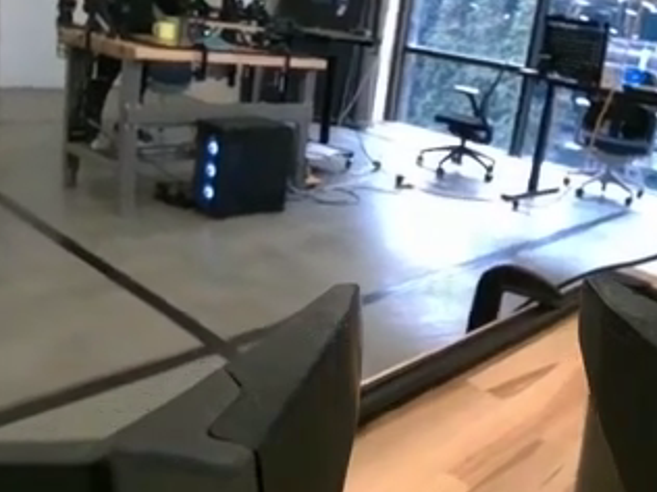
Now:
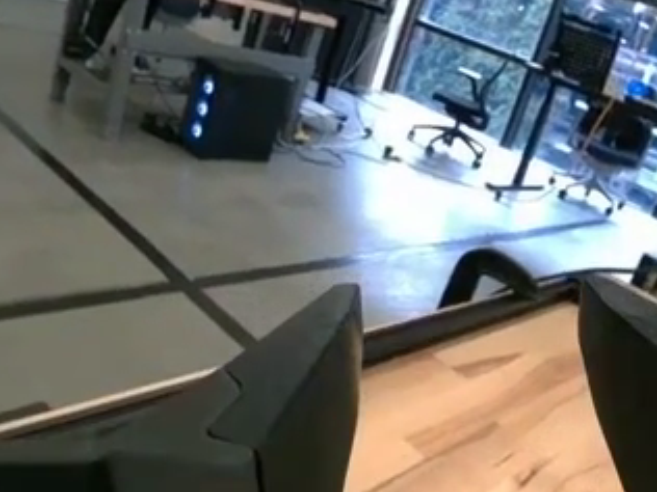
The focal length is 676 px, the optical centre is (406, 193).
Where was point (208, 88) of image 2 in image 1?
[213, 148]
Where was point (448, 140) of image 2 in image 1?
[456, 158]
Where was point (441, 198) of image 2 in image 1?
[460, 217]
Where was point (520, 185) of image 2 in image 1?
[536, 191]
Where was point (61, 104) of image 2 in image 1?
[74, 189]
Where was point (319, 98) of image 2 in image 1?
[323, 140]
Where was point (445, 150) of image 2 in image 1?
[456, 169]
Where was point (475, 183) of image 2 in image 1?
[490, 197]
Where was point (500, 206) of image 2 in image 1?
[519, 215]
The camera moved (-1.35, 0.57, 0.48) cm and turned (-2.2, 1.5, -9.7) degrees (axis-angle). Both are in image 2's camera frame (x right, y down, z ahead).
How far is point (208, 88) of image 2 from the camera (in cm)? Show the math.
Same point in image 1: (213, 148)
Lens distortion: small
With the camera's turn undone = (213, 148) rotated by (2.2, -1.5, 9.7) degrees = (206, 88)
Shift in x = 206 − 208 = -2 px, too small to triangulate
Estimated depth ≈ 330.1 cm
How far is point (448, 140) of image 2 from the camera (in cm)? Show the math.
Same point in image 1: (456, 158)
Lens distortion: small
With the camera's turn undone = (456, 158) rotated by (2.2, -1.5, 9.7) degrees = (446, 140)
Shift in x = 446 − 448 = -2 px, too small to triangulate
Estimated depth ≈ 522.9 cm
